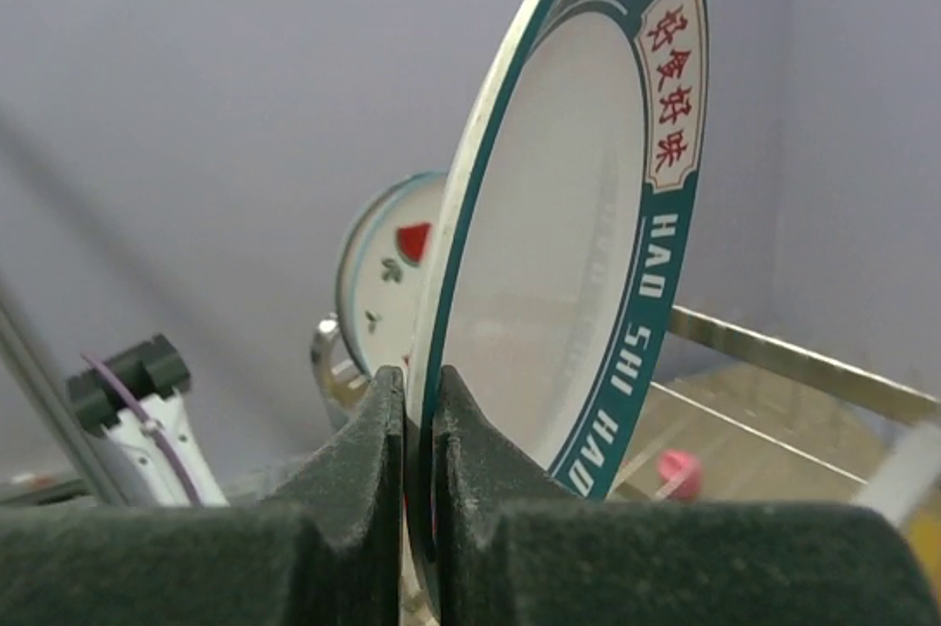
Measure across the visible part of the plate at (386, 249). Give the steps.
True size ≈ 15.4 cm
Edges: (361, 371), (402, 181)
Size in pixels = √((402 − 361)² + (371 − 181)²) = 194 px
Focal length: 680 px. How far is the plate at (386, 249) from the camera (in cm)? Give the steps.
Depth = focal length × true size / size in pixels = 680 × 15.4 / 194 = 54.0 cm
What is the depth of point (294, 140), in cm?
81.8
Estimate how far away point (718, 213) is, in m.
0.931
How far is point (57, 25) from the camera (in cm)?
72.7
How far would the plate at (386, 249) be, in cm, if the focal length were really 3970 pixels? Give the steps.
Depth = focal length × true size / size in pixels = 3970 × 15.4 / 194 = 315.1 cm
